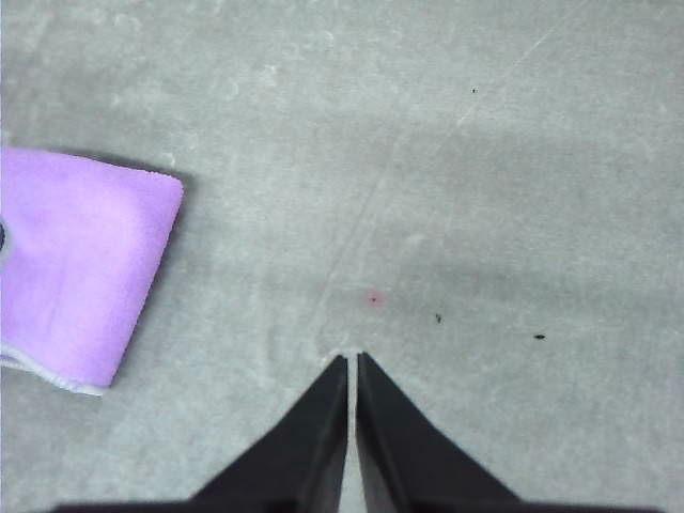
How far are the surface at (179, 483) and the surface at (651, 181) from each other, in mm? -> 307 mm.
Which has the larger distance to the camera, the surface at (332, 100) or the surface at (179, 483)? -> The surface at (332, 100).
Depth-wise, the surface at (284, 92) or the surface at (651, 181): which comes first? -> The surface at (651, 181).
How distant is the surface at (284, 92) from the surface at (246, 378), in mm? -> 181 mm.
Judging from the image, how far is the surface at (227, 214) from the surface at (332, 100), in mm? -> 98 mm.
Depth estimate for the surface at (246, 378), please. Give it in mm. -> 270 mm.
